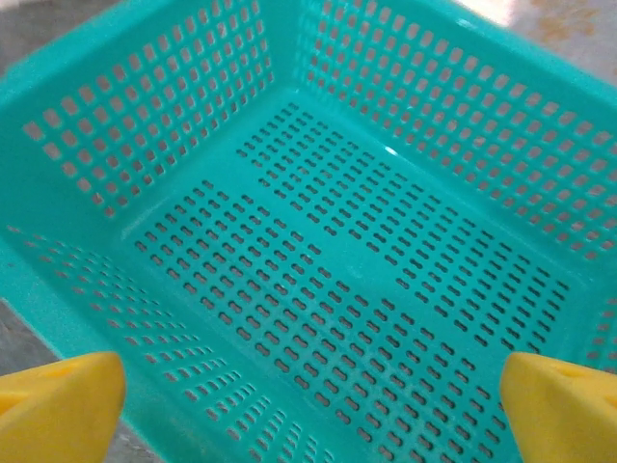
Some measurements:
Prompt: Moving forward 8cm along where it's aimed, does the hand stay short of the teal basket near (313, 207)?
(1) Yes
(2) No
Response: 1

Prompt: Tell me if the tool tip is pointed at the teal basket with no more than 2.3cm of miss.
(1) No
(2) Yes
Response: 1

